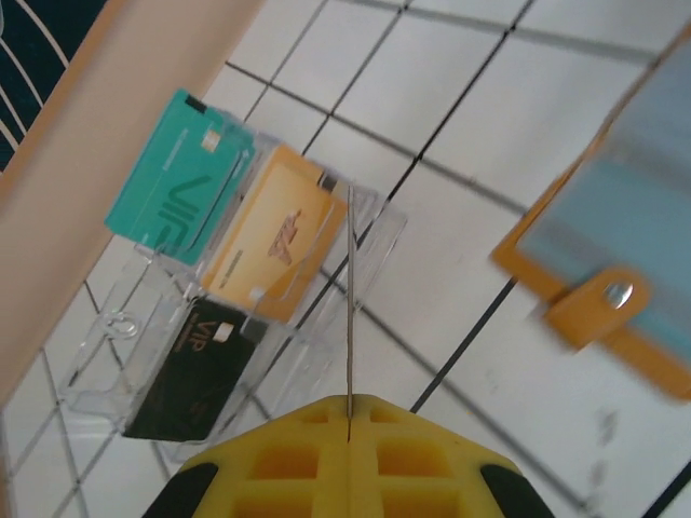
* **true width of the black VIP card:** 46 millimeters.
* **depth to the black VIP card:** 253 millimeters.
* **the black VIP card span:** 89 millimeters.
